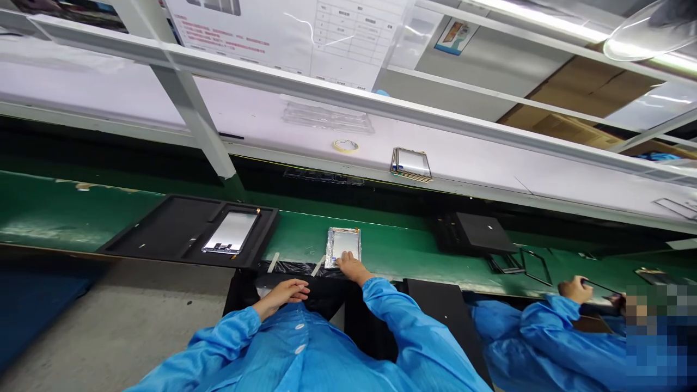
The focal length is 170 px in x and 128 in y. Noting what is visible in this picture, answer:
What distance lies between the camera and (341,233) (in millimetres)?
780

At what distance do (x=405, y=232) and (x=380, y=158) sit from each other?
0.608 meters

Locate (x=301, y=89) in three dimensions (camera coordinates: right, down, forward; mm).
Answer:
(-64, -222, 275)

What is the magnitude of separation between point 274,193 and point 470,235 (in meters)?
1.033

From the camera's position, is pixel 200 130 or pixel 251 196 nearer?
pixel 200 130

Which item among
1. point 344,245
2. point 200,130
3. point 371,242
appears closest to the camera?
point 200,130

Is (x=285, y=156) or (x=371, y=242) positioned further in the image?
(x=371, y=242)

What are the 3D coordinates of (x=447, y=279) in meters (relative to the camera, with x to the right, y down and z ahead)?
(0.496, 0.539, 0.786)

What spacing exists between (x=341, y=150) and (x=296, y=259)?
60.8 cm

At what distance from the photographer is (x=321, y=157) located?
0.525 meters

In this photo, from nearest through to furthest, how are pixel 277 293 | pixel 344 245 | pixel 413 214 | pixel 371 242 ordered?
1. pixel 277 293
2. pixel 344 245
3. pixel 371 242
4. pixel 413 214

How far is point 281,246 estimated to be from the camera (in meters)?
0.746

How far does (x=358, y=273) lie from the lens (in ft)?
1.815

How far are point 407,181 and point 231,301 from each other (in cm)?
94.7

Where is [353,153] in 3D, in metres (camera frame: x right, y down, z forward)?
(0.044, -0.175, 0.569)

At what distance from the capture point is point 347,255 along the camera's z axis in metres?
0.681

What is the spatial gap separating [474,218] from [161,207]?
4.623 feet

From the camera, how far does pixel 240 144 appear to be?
485 millimetres

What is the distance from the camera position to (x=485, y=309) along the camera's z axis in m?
0.858

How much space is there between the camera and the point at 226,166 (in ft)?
1.754

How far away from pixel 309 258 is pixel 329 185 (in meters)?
0.557

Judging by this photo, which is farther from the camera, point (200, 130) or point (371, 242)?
point (371, 242)

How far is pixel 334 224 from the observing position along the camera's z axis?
2.881 ft
